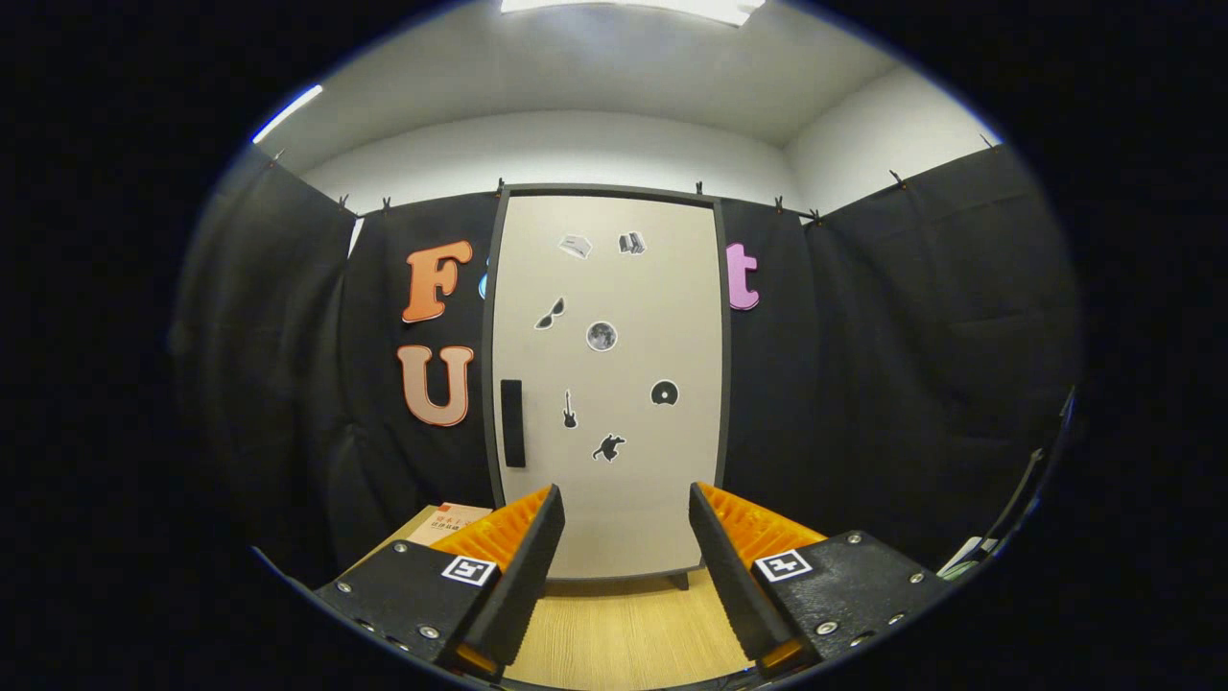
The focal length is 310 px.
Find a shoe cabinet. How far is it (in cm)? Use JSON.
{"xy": [661, 287], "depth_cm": 49.2}
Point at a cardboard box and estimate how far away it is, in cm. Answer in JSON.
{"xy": [450, 521], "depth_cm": 59.7}
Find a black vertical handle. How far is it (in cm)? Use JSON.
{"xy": [513, 423], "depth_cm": 44.4}
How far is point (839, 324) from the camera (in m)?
1.007
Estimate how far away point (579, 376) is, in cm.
47.5
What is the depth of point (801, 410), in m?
1.160
